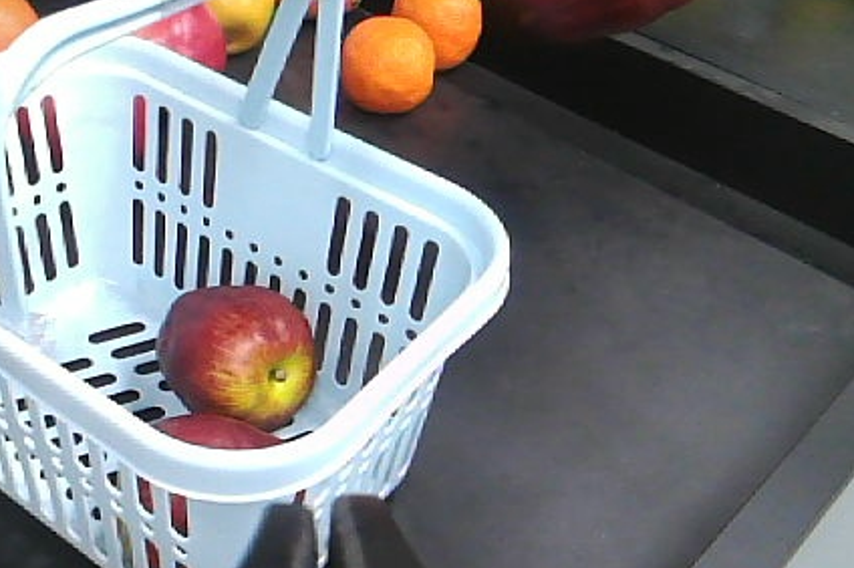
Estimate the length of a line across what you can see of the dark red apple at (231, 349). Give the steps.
Actual span ≈ 8.0 cm
Edges: (160, 332), (315, 370)
Span in the image = √((315 - 160)² + (370 - 332)²) = 160 px
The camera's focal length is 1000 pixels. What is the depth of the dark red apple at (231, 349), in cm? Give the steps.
Depth = focal length · actual span / span in the image = 1000 · 8.0 / 160 = 50.0 cm
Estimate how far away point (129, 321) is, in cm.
58.4
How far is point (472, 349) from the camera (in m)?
0.596
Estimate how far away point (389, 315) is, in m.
0.485
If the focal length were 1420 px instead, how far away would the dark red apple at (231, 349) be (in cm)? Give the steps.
Depth = focal length · actual span / span in the image = 1420 · 8.0 / 160 = 71.0 cm
